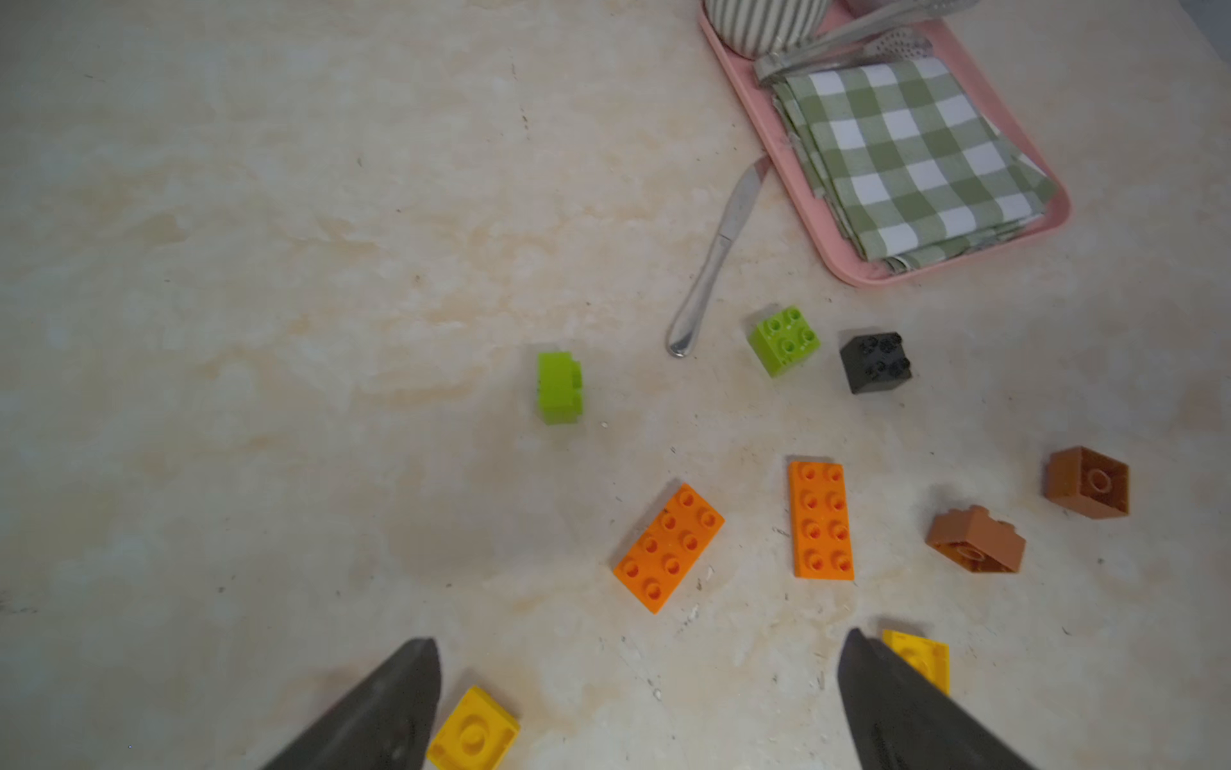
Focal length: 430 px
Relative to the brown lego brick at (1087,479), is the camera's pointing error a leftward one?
yes

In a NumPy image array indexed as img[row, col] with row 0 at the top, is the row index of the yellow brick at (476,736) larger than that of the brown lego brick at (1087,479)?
yes

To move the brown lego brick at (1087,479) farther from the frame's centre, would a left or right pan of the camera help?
left

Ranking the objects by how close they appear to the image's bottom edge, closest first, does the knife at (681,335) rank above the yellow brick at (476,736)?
no

